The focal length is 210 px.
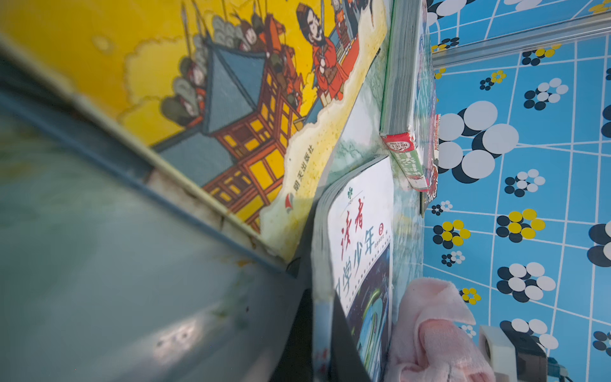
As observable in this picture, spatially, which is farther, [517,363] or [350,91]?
[517,363]

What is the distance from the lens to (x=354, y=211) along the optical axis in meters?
0.14

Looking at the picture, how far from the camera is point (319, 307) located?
2.77 inches

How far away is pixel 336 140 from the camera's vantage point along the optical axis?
0.420 ft

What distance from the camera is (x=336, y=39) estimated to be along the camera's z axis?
0.12 metres

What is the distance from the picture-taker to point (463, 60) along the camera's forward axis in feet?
2.03

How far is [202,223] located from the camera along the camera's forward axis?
63mm

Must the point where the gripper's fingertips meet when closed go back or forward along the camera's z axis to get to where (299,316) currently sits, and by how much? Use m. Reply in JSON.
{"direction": "back", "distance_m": 0.019}

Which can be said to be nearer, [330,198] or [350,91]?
[330,198]

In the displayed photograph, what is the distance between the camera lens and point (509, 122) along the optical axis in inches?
22.91

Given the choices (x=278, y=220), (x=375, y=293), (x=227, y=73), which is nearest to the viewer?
(x=227, y=73)

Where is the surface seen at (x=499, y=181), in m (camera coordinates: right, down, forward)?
(0.512, 0.007, 0.597)

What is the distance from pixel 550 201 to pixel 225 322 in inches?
31.03

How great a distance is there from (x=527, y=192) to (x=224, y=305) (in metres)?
0.77

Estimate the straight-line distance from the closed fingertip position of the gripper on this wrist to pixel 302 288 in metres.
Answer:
0.02

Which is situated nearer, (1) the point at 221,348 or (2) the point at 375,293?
(1) the point at 221,348

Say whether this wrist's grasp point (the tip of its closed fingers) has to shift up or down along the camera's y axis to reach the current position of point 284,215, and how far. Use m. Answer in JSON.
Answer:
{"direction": "up", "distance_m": 0.037}

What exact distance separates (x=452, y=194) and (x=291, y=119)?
2.339 ft

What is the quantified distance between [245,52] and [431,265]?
791 millimetres

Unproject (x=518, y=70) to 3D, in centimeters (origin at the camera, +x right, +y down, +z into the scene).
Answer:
(54.0, -27.1, 56.9)

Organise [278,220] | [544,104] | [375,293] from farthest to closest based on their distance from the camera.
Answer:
1. [544,104]
2. [375,293]
3. [278,220]

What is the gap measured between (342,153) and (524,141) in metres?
0.69

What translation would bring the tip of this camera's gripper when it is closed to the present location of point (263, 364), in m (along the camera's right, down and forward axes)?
(-0.021, 0.020, -0.008)

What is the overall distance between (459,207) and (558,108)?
0.32 metres

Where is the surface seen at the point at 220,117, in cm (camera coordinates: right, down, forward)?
(-2.8, -1.7, 6.2)

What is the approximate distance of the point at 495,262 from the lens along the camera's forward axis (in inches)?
23.80

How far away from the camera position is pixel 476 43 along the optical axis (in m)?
0.58
